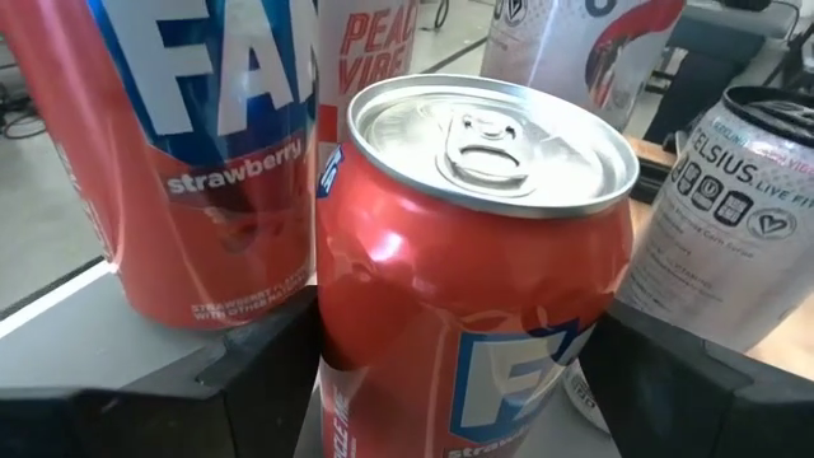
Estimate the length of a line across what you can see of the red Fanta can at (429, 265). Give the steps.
True span ≈ 5.5 cm
Edge pixels: (318, 265), (626, 265)
Span in the image = 626 − 318 = 308 px
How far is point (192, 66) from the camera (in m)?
0.078
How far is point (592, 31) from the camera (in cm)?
11.5
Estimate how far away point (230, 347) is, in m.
0.070
